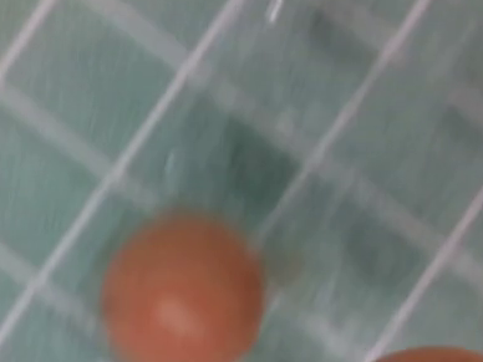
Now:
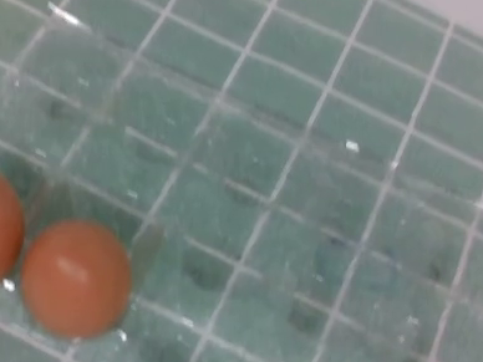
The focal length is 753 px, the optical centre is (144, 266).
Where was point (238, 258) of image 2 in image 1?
out of view
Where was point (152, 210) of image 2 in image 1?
[454, 236]
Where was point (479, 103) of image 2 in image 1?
out of view
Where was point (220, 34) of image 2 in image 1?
out of view
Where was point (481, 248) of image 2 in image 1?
out of view
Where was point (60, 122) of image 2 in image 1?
[325, 75]
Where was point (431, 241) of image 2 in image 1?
out of view
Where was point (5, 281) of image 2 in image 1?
hidden
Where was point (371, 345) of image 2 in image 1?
out of view
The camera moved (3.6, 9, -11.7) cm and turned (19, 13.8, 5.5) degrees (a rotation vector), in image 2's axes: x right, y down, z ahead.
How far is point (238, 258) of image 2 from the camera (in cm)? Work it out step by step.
Match in image 1: out of view, so can't triangulate
Depth by eye ≈ 35.3 cm
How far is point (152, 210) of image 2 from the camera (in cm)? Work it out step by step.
Match in image 1: (454, 236)
Lens distortion: small
Corrected for the turn = (454, 236) rotated by (-19, -13.8, -5.5) degrees = (271, 466)
Disparity in y = 466 − 210 = 256 px
Pixels from centre = 466 − 266 = 200 px
Depth = (focal length × move down − pixels from centre × move ahead) / disparity = (753 × 9 − 200 × (-11.7)) / 256 = (6777 − (-2340)) / 256 = 9117 / 256 = 35.6 cm
